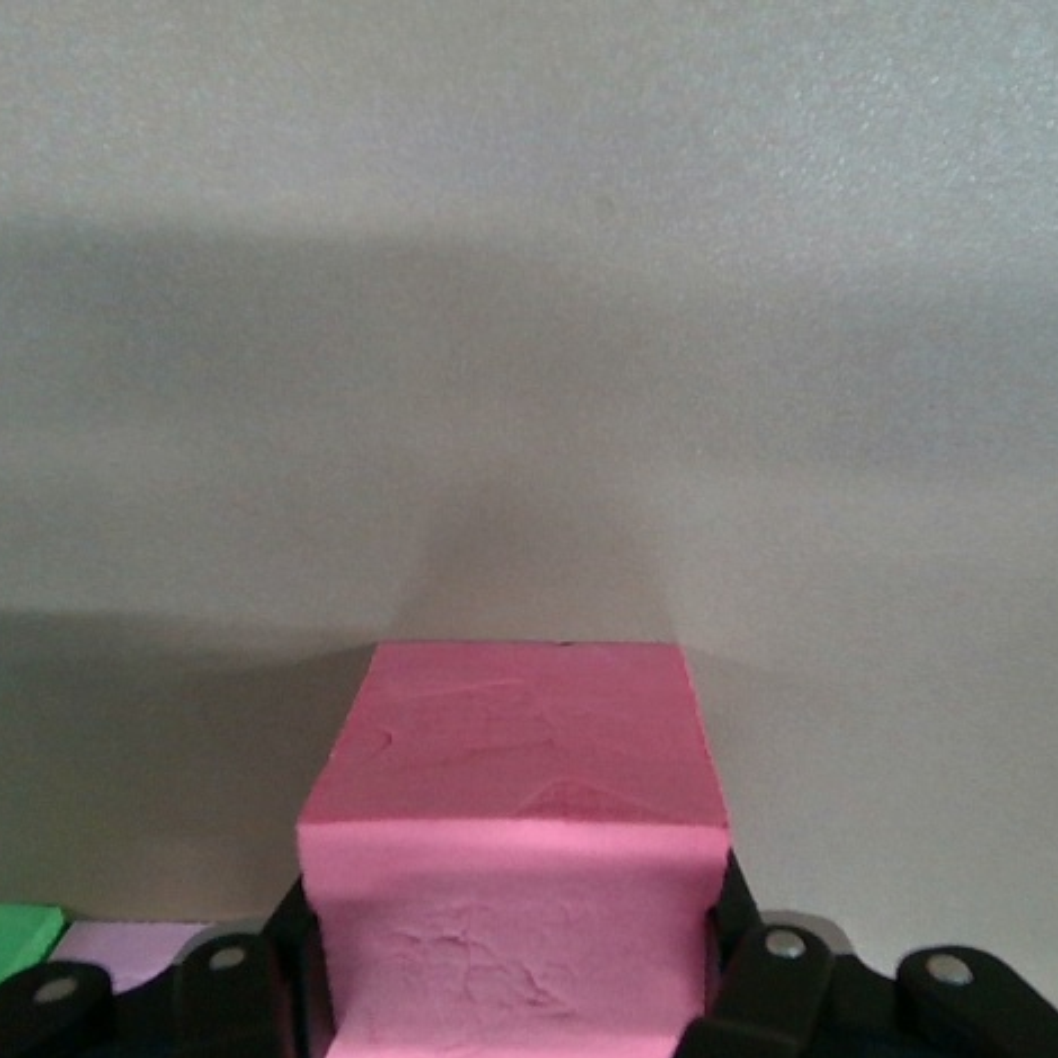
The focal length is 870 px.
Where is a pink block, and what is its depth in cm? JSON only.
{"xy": [516, 822], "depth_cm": 11.4}
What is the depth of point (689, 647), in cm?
17.0
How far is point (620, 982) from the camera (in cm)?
12.0
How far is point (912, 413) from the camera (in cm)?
15.5
